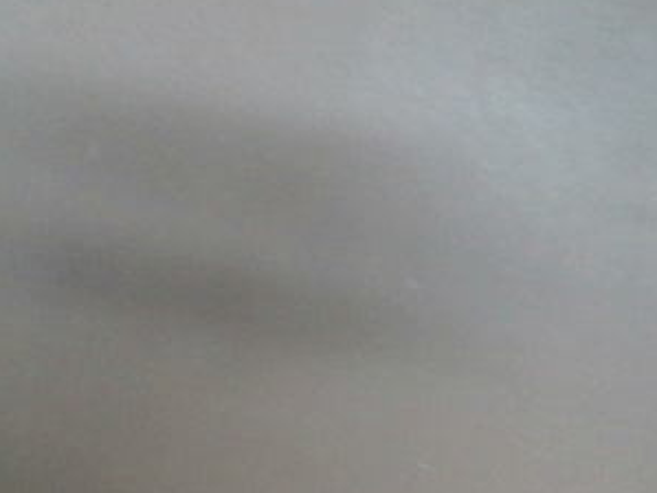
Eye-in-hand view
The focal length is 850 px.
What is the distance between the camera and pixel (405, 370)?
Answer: approx. 493 millimetres
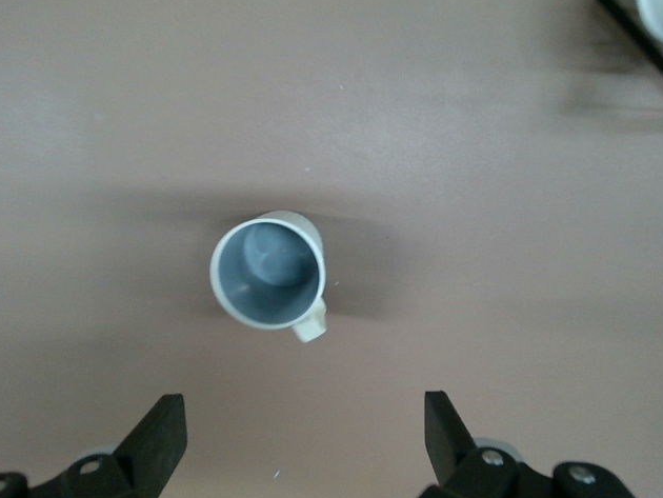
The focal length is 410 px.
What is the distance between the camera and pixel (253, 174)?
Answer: approx. 373 millimetres
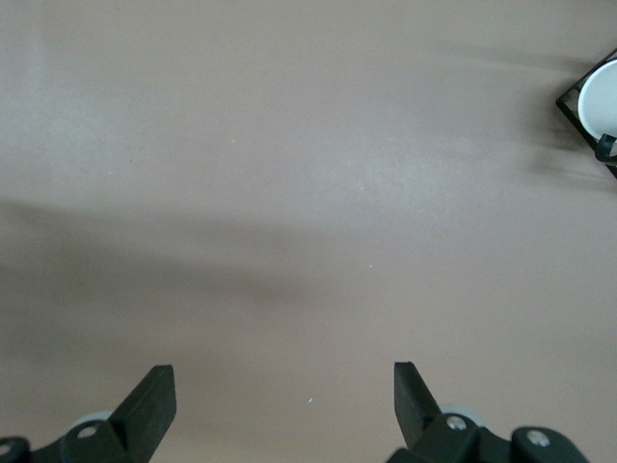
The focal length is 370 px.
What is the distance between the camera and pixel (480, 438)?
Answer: approx. 100 millimetres
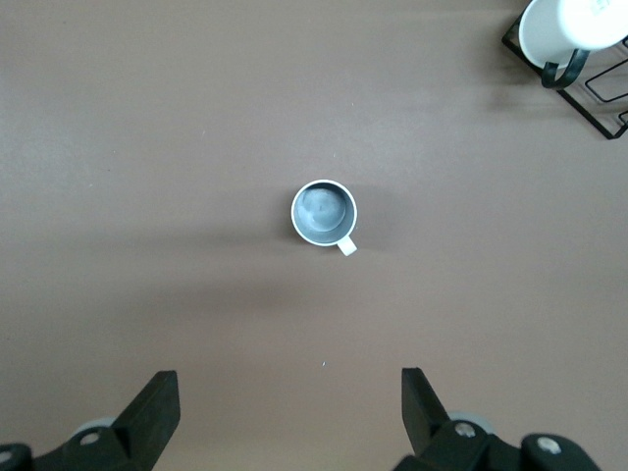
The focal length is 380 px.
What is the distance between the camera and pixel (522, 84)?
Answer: approx. 543 millimetres
